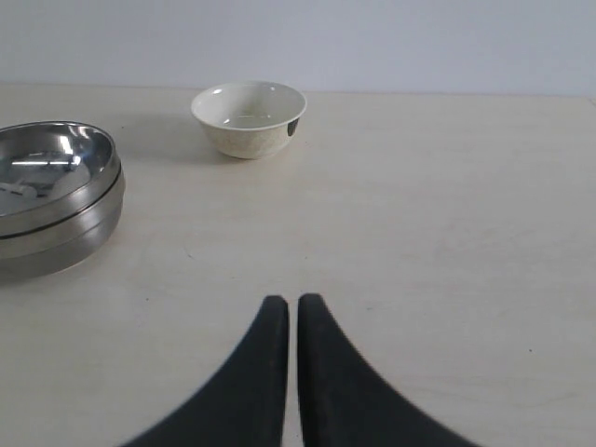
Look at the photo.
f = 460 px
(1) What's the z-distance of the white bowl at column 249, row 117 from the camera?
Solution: About 56.0 cm
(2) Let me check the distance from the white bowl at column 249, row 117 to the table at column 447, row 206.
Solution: About 25.9 cm
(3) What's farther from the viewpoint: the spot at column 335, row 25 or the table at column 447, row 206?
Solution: The spot at column 335, row 25
